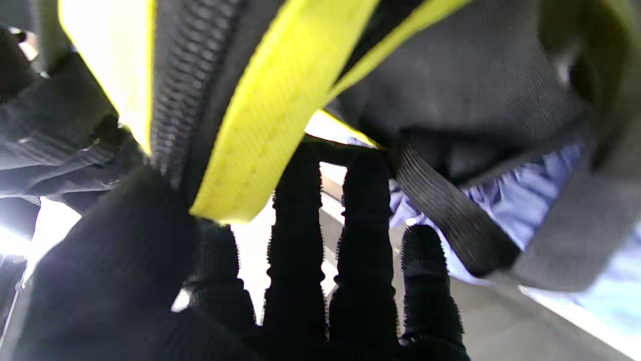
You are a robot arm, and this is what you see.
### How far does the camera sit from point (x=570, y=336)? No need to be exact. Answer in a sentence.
The estimated depth of point (x=570, y=336) from the camera is 341 mm.

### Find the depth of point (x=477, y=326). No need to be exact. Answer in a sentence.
The distance between the lens and point (x=477, y=326) is 392 mm.

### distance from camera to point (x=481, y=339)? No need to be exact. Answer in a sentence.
In camera coordinates, point (x=481, y=339) has a depth of 382 mm.

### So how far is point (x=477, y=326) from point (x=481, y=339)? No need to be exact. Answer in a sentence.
Between point (x=477, y=326) and point (x=481, y=339), the distance is 17 mm.

